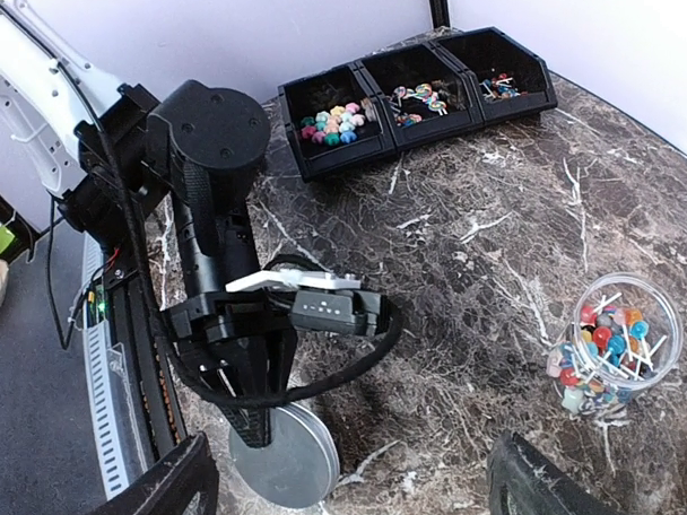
Could you work out how far sideways the hand has to go to line up with the round metal lid? Left 4.0 cm
How far up or down in the gripper frame must the TCP shift to be aligned with the round metal lid? Down 14.3 cm
By how much should the gripper move forward to bring its tips level with the round metal lid? About 8.6 cm
